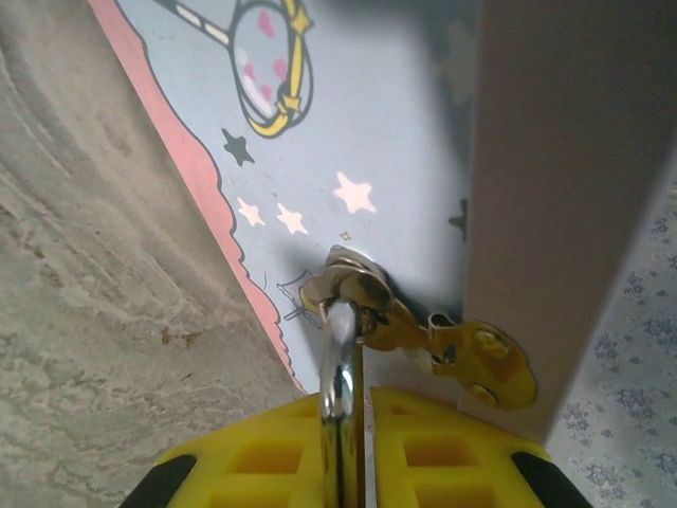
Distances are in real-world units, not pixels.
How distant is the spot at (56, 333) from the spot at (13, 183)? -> 3.0cm
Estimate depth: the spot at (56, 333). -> 8.0cm
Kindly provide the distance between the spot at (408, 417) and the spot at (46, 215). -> 7.3cm
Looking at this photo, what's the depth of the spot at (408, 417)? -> 7.4cm
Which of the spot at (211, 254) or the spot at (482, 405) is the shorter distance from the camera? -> the spot at (482, 405)
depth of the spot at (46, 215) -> 7.1cm
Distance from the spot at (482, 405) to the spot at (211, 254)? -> 7.0cm
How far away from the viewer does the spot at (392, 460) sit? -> 6.1cm
